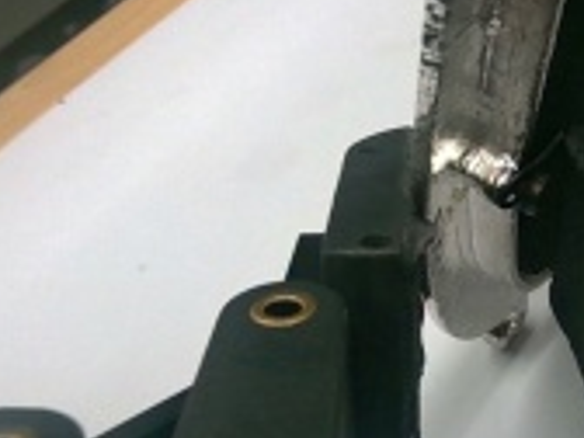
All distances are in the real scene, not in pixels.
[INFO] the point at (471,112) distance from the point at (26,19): 193.1 cm
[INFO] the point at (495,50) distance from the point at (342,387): 4.5 cm
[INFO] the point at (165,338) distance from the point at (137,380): 1.4 cm
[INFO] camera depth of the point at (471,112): 9.2 cm
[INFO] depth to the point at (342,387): 6.8 cm
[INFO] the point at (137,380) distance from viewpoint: 21.5 cm
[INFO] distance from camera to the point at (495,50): 8.8 cm
